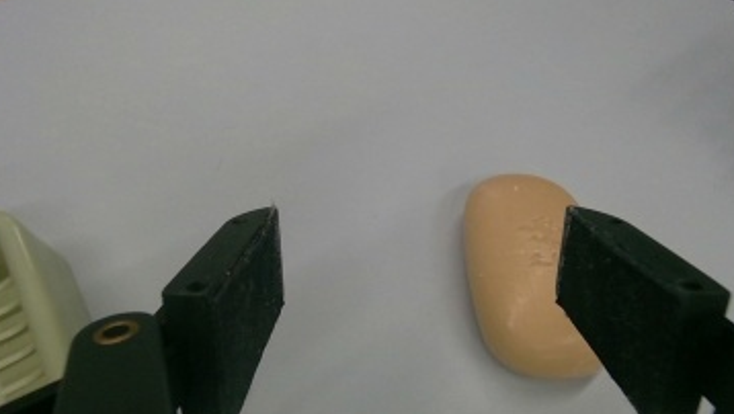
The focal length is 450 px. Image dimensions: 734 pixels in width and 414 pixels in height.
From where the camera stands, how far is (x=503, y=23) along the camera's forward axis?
1.014ft

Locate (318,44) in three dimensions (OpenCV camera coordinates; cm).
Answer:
(-3.0, -10.2, 28.0)

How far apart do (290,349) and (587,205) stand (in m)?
0.159

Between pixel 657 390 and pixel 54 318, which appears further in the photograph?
pixel 54 318

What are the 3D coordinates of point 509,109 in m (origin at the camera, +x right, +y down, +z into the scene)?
(0.083, -0.057, 0.258)

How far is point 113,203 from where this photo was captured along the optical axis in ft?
0.666

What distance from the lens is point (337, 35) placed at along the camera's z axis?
0.286 metres

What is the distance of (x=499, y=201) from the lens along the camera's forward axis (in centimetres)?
19.0

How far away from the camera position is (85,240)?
0.630ft

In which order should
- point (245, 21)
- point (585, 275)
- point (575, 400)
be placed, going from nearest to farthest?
point (585, 275)
point (575, 400)
point (245, 21)

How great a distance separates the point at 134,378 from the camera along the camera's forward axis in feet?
0.188

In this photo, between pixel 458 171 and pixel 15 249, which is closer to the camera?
pixel 15 249

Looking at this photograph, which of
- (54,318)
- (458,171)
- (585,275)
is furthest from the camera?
(458,171)

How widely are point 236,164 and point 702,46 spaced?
0.331 metres

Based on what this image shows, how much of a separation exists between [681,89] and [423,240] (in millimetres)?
214

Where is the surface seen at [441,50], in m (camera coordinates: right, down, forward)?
(0.048, -0.101, 0.286)

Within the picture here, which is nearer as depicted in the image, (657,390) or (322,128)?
(657,390)

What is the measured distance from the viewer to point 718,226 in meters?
0.219

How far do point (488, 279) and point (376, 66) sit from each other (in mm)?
159

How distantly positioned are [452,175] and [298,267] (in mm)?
91

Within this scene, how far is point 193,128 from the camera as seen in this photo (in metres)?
0.233

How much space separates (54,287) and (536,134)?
234 mm

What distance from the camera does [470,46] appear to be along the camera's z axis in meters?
0.291
